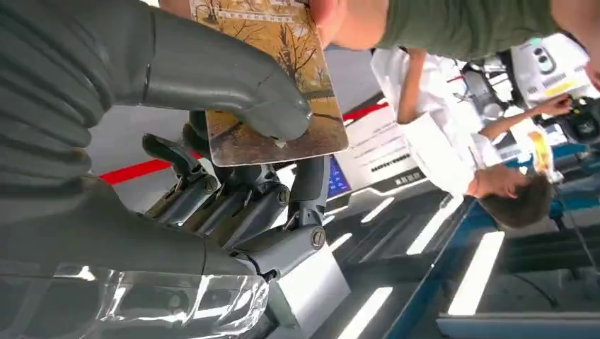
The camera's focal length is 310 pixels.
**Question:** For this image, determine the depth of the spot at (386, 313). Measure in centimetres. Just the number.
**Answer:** 288.2

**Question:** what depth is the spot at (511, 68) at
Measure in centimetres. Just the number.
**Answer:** 215.8

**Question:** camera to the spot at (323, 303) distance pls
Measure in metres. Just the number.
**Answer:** 3.195

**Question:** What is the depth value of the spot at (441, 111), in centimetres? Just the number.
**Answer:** 144.9

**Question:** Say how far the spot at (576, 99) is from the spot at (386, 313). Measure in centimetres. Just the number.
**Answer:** 223.8

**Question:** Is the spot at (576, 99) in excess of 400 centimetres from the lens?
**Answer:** no

